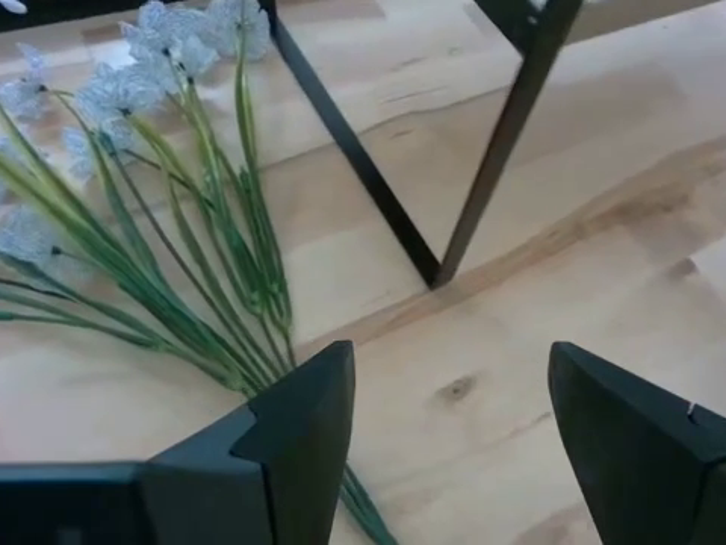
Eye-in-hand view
how much do we shift the wrist sideways to center the fingers on the pale blue-white sprig seen at (23, 93)
(in cm) Tell me briefly.
=> Best guess: 20.5 cm left.
Measured only along the gripper's pointing direction, how far away from the fingertips is the pale blue-white sprig seen at (23, 93)? (in cm) Tell me briefly.
=> 16.3 cm along the approach axis.
